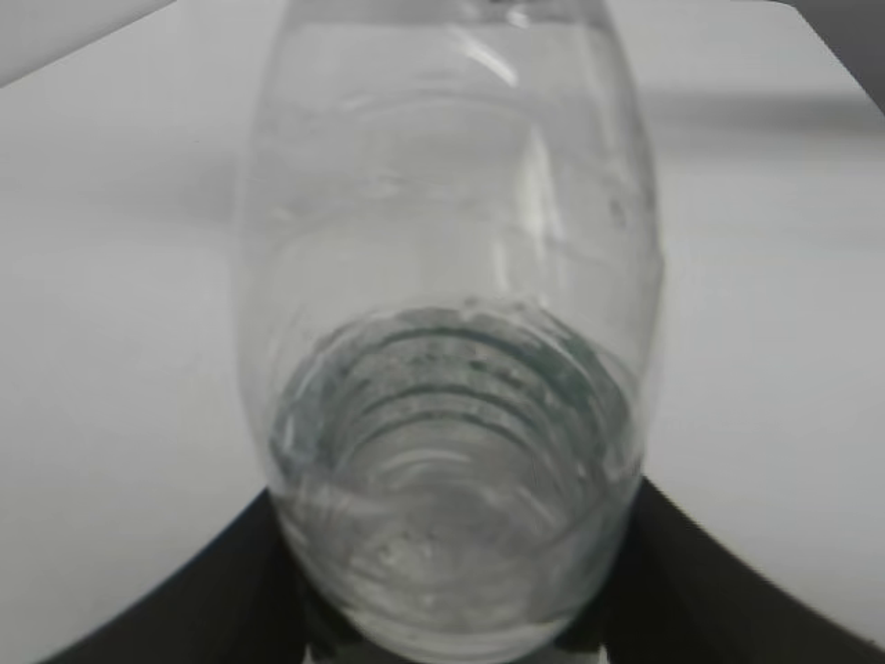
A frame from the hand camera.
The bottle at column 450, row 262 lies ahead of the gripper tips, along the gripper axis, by 18 centimeters.
